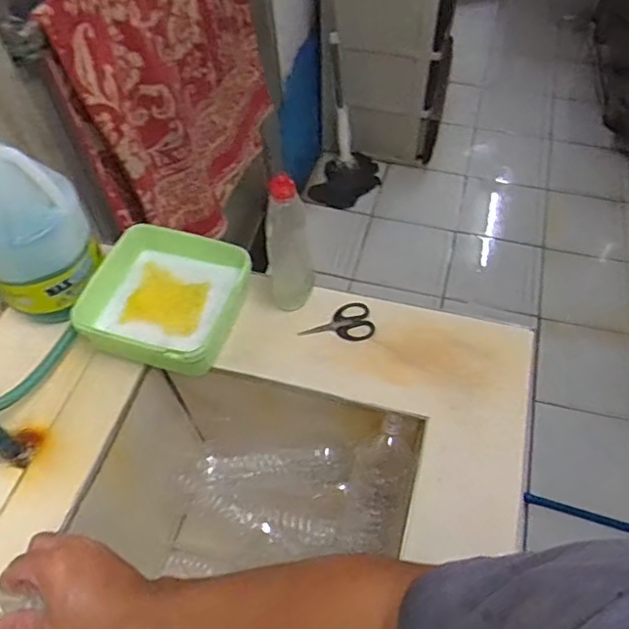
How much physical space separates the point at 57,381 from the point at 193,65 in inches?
33.40

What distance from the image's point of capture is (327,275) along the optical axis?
2.223 metres

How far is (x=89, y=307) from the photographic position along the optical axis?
2.659 ft

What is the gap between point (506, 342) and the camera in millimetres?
833

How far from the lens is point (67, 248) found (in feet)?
2.631

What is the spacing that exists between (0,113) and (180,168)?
0.524 metres

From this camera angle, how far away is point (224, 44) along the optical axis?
1.538 m

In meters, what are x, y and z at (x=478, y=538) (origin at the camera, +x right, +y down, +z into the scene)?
(0.200, 0.273, 0.697)

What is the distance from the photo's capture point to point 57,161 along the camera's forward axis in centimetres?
90.8

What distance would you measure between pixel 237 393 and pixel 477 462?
374 mm

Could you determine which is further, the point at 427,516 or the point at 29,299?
the point at 29,299

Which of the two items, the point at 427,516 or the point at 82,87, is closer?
the point at 427,516

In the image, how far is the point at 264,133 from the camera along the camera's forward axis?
212.9 centimetres

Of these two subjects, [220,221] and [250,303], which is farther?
[220,221]

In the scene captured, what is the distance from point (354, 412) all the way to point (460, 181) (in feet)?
6.644

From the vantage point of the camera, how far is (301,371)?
82.6cm

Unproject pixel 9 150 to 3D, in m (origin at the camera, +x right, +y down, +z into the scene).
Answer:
(-0.360, -0.194, 0.712)

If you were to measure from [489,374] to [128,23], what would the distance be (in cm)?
84.6

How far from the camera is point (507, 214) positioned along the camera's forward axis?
267.0 centimetres

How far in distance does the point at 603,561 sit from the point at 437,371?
582 millimetres

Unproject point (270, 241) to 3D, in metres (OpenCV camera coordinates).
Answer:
(-0.059, -0.100, 0.800)

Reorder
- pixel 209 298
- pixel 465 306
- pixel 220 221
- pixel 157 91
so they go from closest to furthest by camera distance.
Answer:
pixel 209 298, pixel 157 91, pixel 220 221, pixel 465 306

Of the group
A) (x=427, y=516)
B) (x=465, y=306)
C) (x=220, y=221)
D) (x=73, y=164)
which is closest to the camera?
(x=427, y=516)
